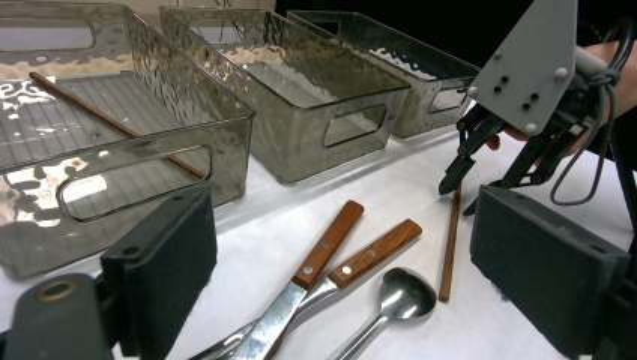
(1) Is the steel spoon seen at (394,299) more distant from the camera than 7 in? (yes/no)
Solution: yes
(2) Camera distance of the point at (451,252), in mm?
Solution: I'd say 258 mm.
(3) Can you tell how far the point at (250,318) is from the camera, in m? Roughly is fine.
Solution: Approximately 0.19 m.
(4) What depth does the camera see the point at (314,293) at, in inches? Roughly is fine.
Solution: Maybe 8 in.
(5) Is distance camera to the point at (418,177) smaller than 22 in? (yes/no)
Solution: yes
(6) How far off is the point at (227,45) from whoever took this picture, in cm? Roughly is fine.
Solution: The point at (227,45) sits about 46 cm away.
